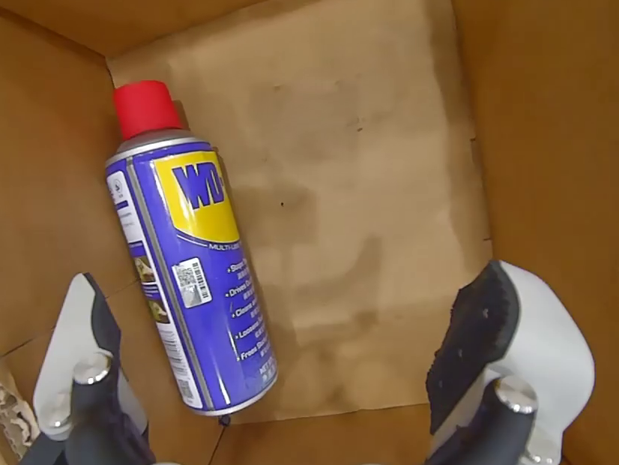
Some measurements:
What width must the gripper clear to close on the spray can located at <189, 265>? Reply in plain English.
Close to 60 millimetres.

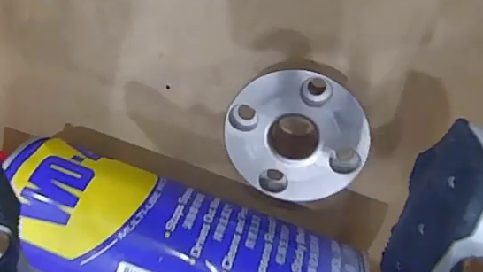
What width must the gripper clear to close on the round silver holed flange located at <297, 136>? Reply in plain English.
Close to 57 millimetres.

